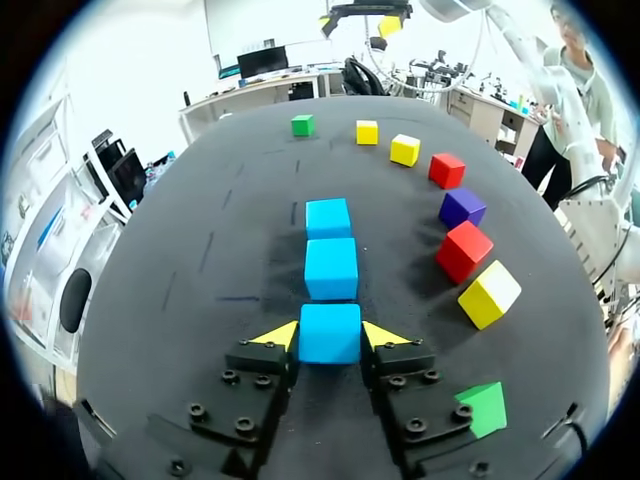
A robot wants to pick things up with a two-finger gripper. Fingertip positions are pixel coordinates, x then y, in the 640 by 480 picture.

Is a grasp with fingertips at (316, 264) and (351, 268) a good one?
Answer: No

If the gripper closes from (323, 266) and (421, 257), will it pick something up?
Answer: No

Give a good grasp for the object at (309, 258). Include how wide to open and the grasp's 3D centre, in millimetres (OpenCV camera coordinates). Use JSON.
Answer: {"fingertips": [[295, 277], [371, 274]], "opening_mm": 53, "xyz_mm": [3, 22, 143]}

